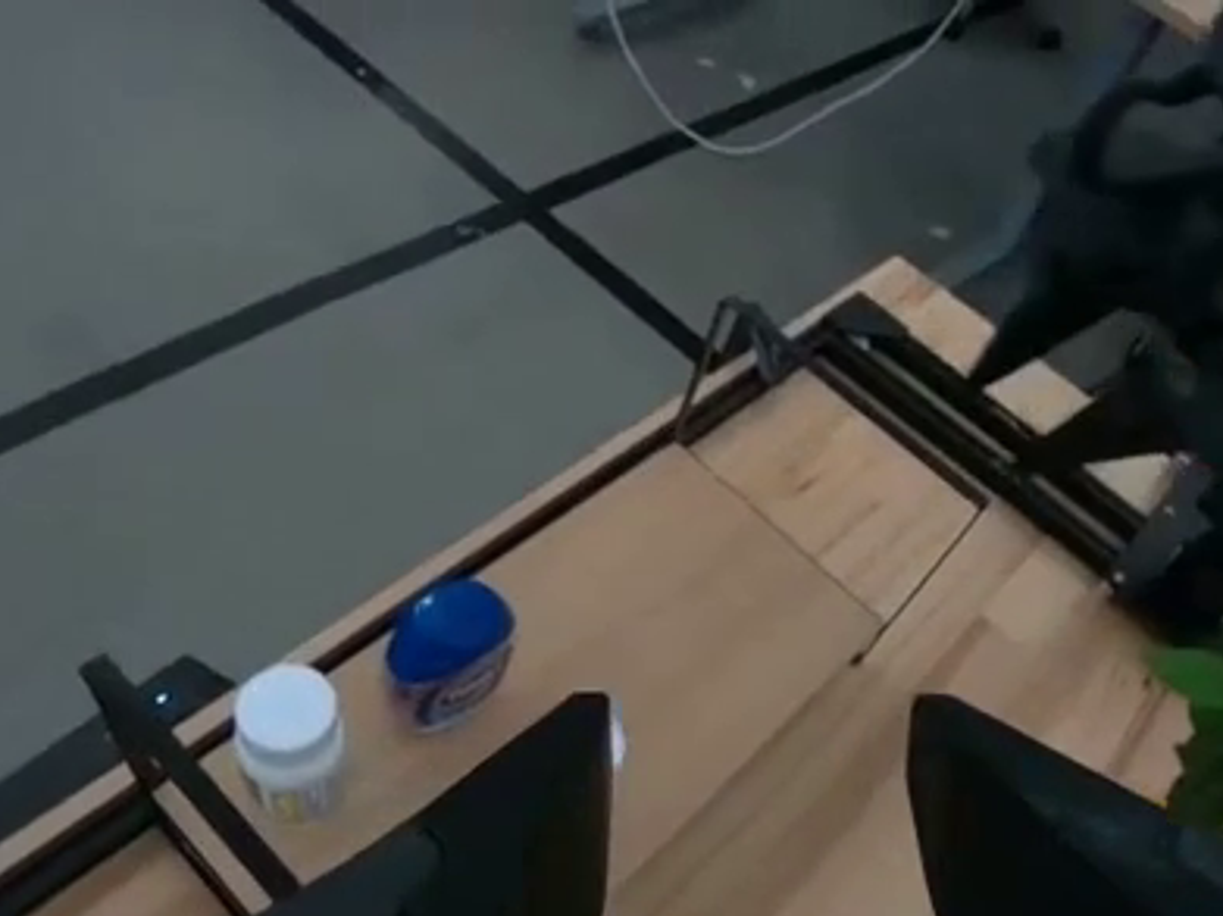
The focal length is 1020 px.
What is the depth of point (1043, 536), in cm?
83.5
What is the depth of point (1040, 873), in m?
0.077
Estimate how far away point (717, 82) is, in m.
2.729
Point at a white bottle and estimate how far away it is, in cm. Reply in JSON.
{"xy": [286, 701], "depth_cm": 45.2}
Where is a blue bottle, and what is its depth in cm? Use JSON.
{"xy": [455, 626], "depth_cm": 49.9}
